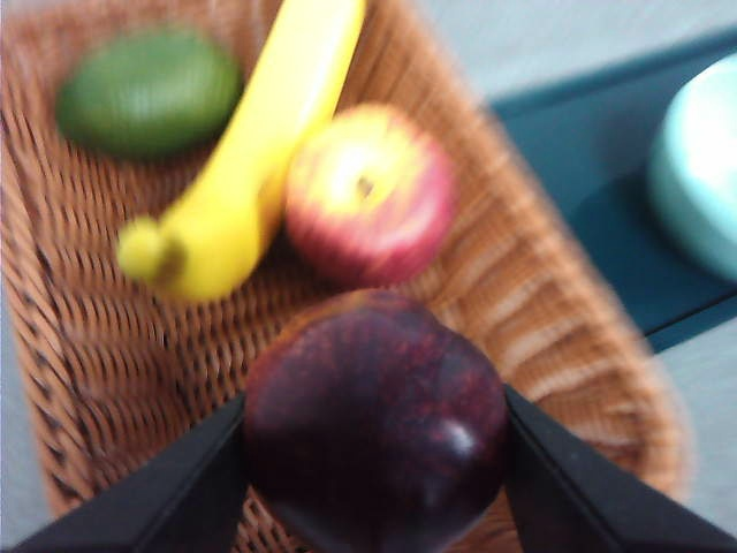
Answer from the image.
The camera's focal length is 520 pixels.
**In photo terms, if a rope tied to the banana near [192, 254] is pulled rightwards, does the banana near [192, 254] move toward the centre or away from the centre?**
toward the centre

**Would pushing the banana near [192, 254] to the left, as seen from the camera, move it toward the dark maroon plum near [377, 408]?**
no

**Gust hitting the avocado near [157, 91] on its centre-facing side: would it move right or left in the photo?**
left

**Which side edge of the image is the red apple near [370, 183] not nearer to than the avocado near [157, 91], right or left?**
left

